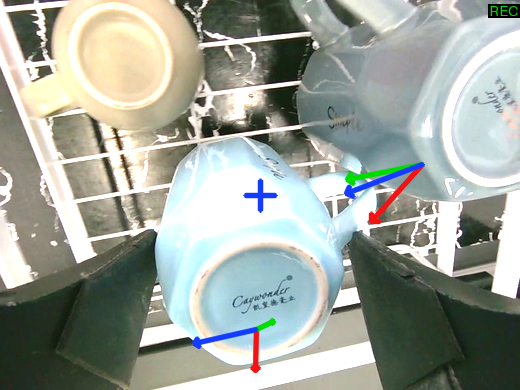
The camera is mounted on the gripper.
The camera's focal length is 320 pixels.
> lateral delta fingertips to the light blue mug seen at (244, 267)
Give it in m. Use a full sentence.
Centering the tool tip on the light blue mug seen at (244, 267) calls for a sideways translation of 0.003 meters to the left.
